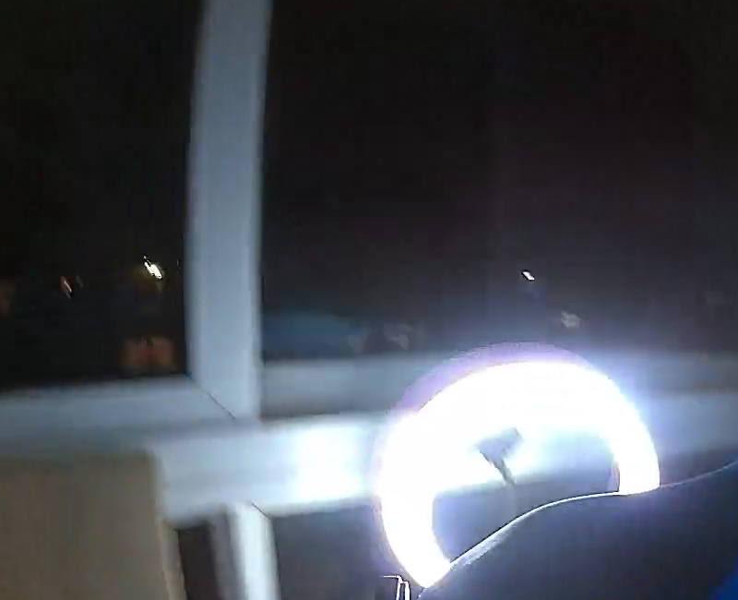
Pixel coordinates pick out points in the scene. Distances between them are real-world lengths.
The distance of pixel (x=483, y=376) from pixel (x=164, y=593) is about 0.34 m.
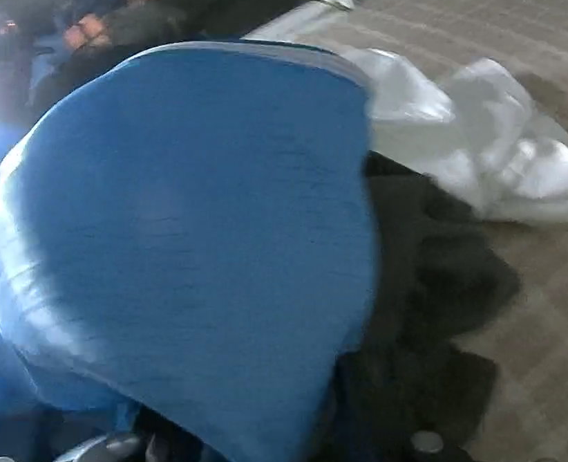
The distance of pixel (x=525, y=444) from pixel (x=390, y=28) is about 0.51 m.
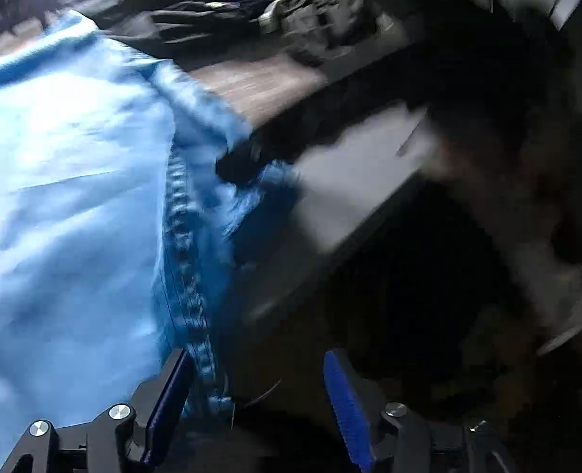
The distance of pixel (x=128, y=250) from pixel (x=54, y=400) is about 0.09 m.
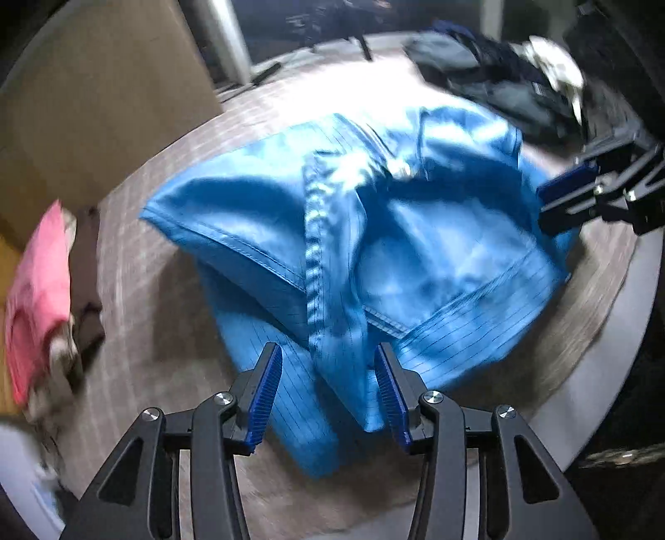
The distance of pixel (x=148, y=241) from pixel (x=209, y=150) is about 0.16 m.
